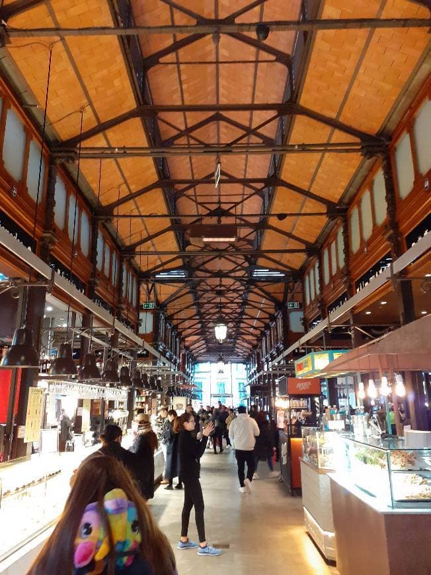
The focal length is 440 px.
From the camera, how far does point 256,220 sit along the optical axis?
46.5 ft

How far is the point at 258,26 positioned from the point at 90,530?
216 inches

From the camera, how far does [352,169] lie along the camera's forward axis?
908 cm

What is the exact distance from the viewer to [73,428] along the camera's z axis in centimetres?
918

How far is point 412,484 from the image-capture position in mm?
3367

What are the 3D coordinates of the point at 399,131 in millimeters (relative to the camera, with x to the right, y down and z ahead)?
(3098, -2631, 7461)

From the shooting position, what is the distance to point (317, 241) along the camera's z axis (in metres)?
12.6

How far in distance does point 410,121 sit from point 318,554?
20.7 ft

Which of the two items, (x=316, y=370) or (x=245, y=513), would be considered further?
(x=316, y=370)

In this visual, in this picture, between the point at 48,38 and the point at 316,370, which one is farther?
the point at 316,370

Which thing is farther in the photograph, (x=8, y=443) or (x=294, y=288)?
(x=294, y=288)

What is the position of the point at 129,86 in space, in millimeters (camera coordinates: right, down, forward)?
(-1431, -3329, 7355)

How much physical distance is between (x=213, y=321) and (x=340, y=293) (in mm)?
15039

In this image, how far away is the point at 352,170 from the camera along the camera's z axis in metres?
9.09

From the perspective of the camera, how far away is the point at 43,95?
661cm

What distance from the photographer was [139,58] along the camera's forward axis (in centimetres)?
757

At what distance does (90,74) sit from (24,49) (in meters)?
1.12

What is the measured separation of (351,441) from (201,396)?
45015 millimetres

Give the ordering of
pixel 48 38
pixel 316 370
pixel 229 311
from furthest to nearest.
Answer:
pixel 229 311 → pixel 316 370 → pixel 48 38

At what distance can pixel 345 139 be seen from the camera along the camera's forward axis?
8320mm

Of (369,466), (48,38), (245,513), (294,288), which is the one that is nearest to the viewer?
(369,466)

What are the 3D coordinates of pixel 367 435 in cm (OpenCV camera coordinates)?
(194, 189, 566)

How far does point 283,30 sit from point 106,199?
5.88 meters
